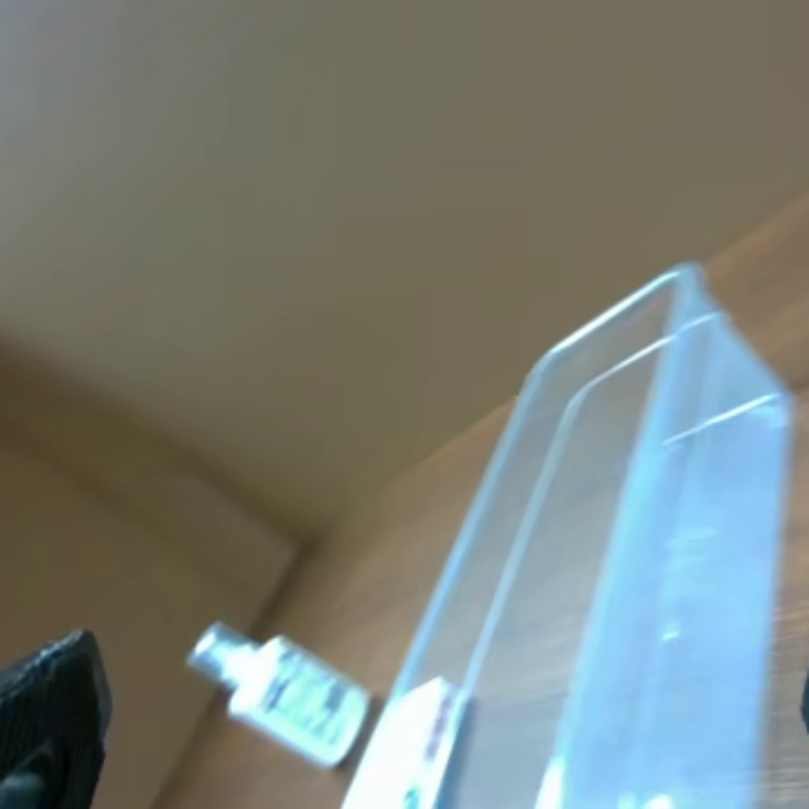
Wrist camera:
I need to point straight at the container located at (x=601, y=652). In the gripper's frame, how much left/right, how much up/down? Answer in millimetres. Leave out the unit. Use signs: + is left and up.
-39, -99

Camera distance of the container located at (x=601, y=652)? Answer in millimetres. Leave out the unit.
234

